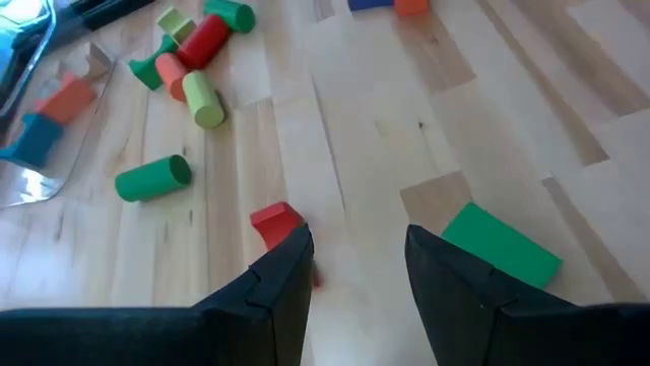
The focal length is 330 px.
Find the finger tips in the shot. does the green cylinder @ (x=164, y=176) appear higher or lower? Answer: higher
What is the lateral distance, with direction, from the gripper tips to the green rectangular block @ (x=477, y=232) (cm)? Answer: right: 8.2
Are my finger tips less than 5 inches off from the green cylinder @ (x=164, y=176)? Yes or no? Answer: no
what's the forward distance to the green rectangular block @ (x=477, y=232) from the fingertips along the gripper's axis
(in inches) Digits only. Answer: 3.3
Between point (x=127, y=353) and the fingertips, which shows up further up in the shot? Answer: the fingertips
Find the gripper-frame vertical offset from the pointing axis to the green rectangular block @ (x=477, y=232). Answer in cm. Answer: down: 4.0
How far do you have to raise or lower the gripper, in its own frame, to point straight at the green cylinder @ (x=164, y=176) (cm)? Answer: down: 3.6
